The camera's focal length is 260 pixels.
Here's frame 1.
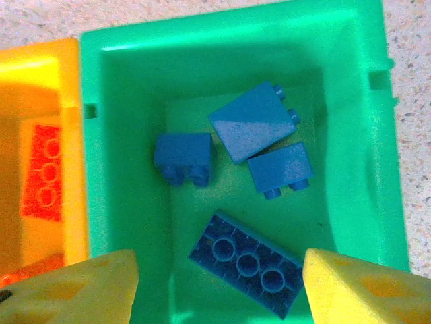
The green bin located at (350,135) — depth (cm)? 10.8
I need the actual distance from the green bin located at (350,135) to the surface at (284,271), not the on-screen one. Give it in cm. 8.5
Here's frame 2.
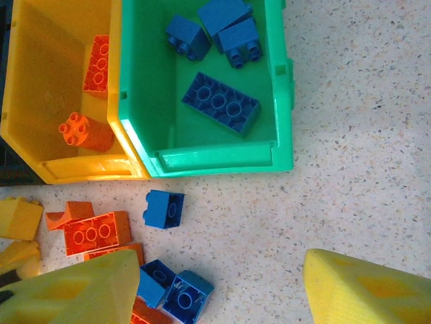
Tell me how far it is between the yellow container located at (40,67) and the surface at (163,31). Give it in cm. 12.7
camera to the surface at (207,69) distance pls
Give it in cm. 26.0
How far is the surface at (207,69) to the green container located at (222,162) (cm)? 10.8
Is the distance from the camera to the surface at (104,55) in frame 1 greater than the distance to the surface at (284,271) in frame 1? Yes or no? No
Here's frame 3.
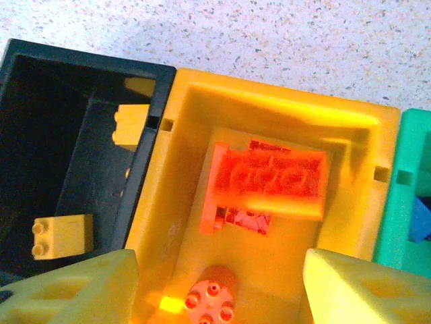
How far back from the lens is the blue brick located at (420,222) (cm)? 16.0
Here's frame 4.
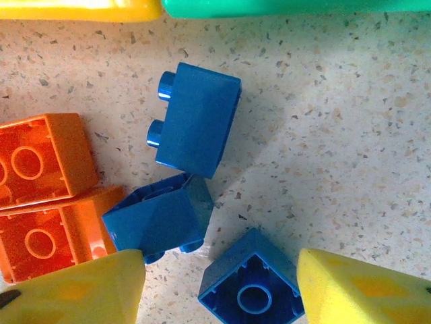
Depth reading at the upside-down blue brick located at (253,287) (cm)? 10.8
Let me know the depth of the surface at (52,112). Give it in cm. 11.7
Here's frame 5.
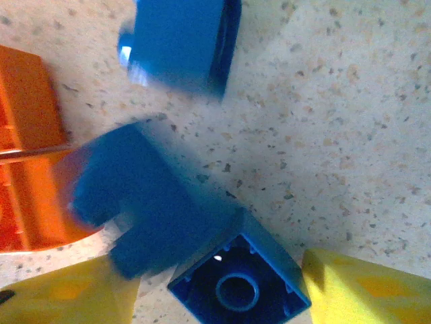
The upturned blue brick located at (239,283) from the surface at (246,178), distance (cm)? 3.6
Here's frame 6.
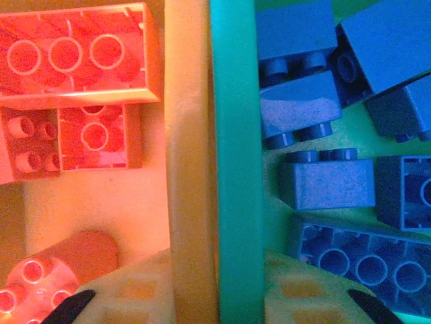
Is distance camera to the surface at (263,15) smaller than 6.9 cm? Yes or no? No
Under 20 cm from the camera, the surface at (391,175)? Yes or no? Yes
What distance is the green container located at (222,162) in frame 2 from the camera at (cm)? 20.7
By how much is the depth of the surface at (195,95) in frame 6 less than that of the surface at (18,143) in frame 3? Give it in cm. 13.3
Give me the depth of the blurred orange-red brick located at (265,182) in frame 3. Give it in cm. 15.6
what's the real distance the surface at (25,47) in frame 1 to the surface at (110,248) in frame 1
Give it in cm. 9.8
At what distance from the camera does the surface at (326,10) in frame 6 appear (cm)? 9.3
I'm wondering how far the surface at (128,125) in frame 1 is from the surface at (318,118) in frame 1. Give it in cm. 10.6
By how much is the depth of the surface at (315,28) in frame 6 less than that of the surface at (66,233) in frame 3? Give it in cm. 11.3
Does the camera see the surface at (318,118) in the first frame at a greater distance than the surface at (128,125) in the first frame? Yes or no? Yes
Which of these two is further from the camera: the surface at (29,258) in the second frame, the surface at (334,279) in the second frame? surface at (29,258) in the second frame
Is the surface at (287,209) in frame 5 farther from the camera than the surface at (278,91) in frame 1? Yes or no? No
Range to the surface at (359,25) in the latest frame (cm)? 9.3
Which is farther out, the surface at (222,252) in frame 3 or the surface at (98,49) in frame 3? surface at (98,49) in frame 3
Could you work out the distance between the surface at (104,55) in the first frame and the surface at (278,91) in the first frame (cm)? 8.7
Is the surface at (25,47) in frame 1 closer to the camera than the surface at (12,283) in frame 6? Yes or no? No
